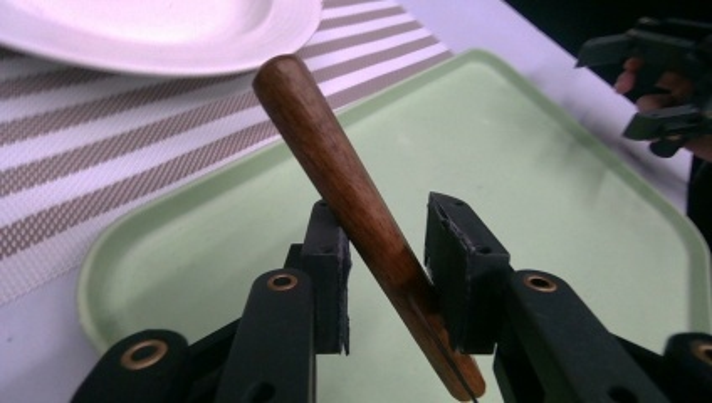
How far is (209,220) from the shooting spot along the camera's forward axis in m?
0.156

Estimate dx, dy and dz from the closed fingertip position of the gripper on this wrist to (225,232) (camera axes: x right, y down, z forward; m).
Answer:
(-0.065, 0.006, 0.043)

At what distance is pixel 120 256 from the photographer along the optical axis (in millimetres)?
132

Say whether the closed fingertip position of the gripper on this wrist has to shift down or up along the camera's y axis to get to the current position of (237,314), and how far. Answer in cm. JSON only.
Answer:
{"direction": "down", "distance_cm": 3.6}

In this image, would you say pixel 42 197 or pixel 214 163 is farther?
pixel 214 163

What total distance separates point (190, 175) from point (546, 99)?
0.324m

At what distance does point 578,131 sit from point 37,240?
15.50 inches

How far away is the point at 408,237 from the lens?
7.75 inches

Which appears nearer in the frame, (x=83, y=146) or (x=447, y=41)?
(x=83, y=146)

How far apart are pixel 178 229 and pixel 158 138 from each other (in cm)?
5.0

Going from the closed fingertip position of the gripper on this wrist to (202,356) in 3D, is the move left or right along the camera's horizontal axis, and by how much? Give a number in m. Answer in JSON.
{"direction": "left", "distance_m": 0.036}

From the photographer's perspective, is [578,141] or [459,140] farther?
[578,141]

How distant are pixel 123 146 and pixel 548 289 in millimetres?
173

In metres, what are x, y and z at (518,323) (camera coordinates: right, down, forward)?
(0.029, 0.022, 0.065)

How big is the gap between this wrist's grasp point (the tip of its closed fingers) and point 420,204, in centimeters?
10.5

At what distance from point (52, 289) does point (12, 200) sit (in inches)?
1.53

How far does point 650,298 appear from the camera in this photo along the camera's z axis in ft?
0.840

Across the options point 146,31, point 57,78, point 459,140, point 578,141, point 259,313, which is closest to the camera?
point 259,313

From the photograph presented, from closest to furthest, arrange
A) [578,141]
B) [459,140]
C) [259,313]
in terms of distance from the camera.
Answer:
[259,313], [459,140], [578,141]

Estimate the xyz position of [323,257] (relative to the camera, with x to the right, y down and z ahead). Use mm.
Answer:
(-7, 11, 73)

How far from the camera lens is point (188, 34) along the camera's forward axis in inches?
8.15

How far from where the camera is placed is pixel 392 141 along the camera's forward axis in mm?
234

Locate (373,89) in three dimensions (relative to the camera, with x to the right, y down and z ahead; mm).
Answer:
(12, -80, 261)

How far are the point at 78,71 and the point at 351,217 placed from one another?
0.567 ft

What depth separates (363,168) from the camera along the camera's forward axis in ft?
0.277

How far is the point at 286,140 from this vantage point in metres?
0.080

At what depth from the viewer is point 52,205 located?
0.137 meters
